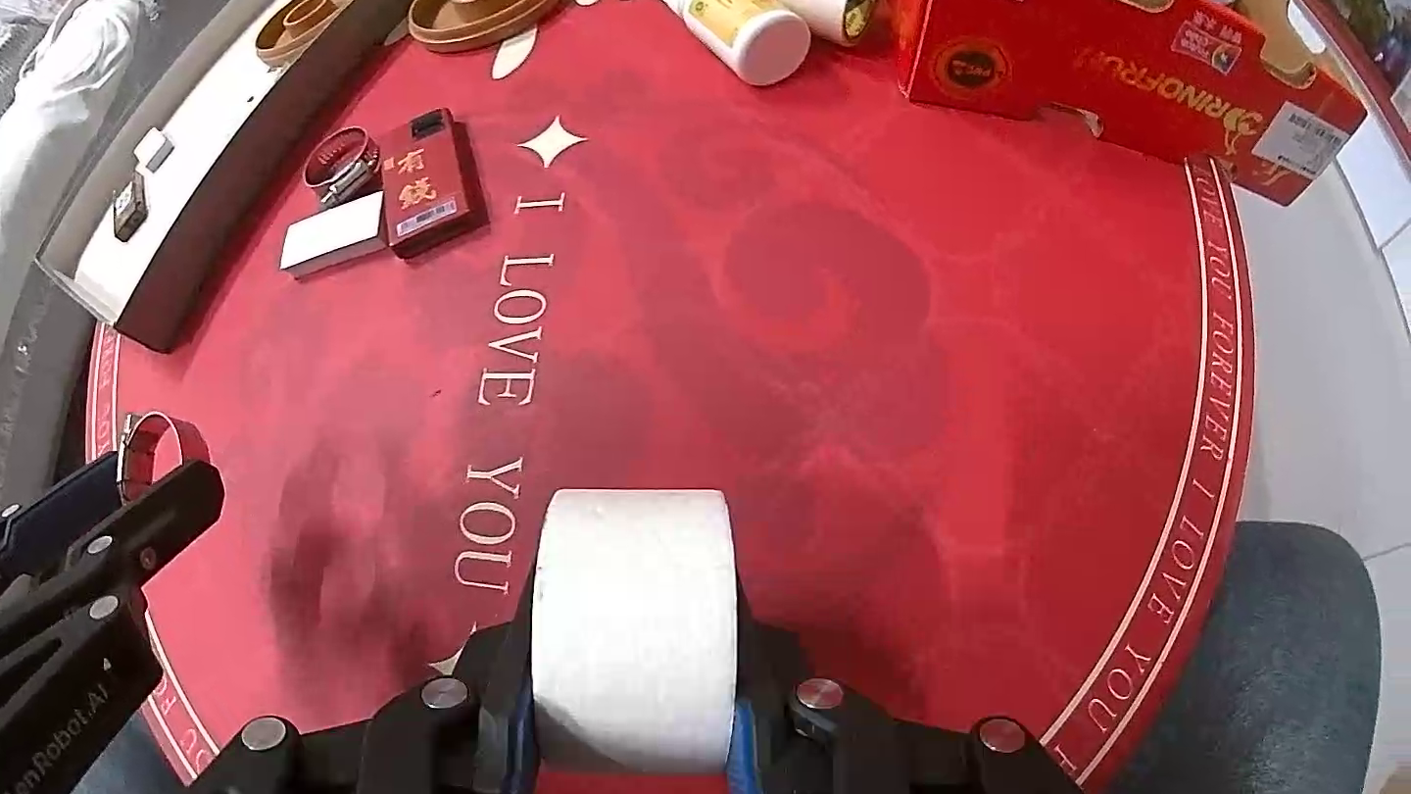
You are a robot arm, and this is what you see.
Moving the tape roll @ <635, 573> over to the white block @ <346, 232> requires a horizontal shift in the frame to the left.
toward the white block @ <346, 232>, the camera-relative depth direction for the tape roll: farther
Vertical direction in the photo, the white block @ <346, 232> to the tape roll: down.
